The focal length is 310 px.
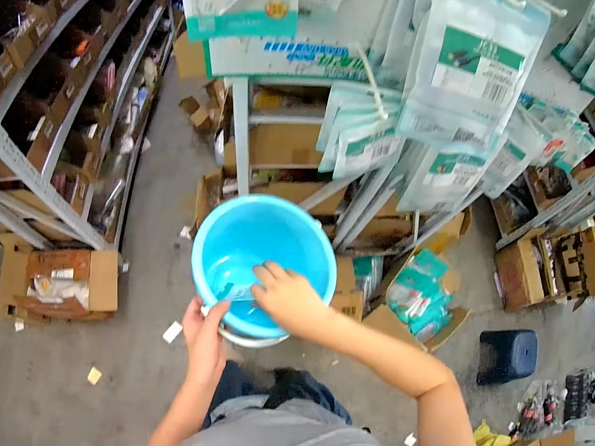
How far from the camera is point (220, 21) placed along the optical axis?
0.863 ft

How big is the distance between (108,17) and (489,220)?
8.382ft

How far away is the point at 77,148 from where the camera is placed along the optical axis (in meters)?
0.973

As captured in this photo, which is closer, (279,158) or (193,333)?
(193,333)

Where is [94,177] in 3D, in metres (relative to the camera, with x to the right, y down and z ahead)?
(-0.835, -0.189, 1.056)

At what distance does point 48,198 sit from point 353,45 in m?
0.966

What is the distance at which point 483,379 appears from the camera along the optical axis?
140.6 cm

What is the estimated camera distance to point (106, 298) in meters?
1.070

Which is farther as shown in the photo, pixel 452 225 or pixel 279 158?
pixel 452 225

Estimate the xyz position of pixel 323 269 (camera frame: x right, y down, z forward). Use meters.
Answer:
(0.040, 0.072, 0.471)

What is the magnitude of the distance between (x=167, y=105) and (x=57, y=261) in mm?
1260

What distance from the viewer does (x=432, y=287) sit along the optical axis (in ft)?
4.471

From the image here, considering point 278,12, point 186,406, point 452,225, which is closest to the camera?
point 278,12

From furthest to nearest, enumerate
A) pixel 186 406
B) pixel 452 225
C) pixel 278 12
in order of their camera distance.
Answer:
pixel 452 225
pixel 186 406
pixel 278 12

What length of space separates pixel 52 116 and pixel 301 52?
0.861 m

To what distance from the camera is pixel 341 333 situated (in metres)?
0.355

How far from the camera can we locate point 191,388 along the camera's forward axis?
0.325 metres

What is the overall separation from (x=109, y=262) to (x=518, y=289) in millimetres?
2283

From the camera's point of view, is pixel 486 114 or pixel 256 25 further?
pixel 486 114

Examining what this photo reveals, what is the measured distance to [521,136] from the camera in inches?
17.96

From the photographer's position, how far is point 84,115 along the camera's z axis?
39.26 inches

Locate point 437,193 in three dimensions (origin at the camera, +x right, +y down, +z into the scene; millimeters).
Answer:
(263, -53, 530)

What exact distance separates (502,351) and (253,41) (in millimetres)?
1908
